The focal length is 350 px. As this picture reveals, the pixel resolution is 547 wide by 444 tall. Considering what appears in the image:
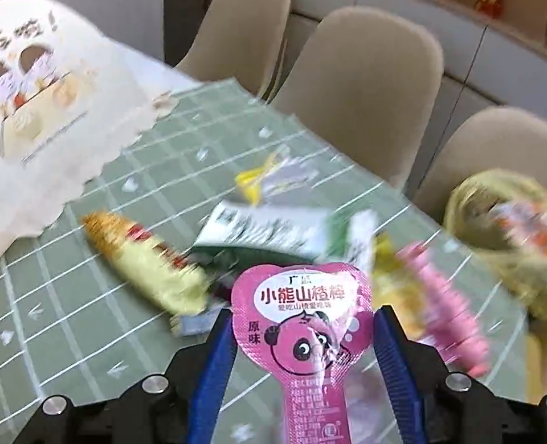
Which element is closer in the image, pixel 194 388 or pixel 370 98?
pixel 194 388

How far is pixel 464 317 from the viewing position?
276 mm

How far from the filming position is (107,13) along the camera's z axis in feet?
4.920

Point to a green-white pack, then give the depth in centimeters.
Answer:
[273, 229], 30.7 centimeters

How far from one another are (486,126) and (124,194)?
51.2 centimetres

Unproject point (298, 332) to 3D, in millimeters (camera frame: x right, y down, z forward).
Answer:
(8, 36, 110)

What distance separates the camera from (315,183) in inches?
16.55

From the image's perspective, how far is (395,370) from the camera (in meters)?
0.086

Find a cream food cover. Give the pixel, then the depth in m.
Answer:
[17, 115], 0.308 m

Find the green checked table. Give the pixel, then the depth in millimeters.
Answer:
[23, 343], 237 millimeters

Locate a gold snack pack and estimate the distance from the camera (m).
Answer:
[142, 263], 0.280 m

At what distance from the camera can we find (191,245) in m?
0.336

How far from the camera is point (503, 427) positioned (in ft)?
0.183

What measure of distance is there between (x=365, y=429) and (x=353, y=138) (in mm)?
846

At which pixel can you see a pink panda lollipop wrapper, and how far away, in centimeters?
(307, 360), 10.6 centimeters

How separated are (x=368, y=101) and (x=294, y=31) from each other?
477mm

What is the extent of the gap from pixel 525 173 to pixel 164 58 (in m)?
2.053

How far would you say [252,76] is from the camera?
121.1cm

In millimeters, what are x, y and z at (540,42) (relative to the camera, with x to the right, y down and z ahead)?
(831, -590, 761)

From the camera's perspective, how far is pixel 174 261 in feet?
0.934

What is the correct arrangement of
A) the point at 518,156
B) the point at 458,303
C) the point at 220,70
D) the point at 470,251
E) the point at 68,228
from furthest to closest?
the point at 220,70
the point at 518,156
the point at 470,251
the point at 68,228
the point at 458,303

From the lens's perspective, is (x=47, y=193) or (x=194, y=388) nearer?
(x=194, y=388)
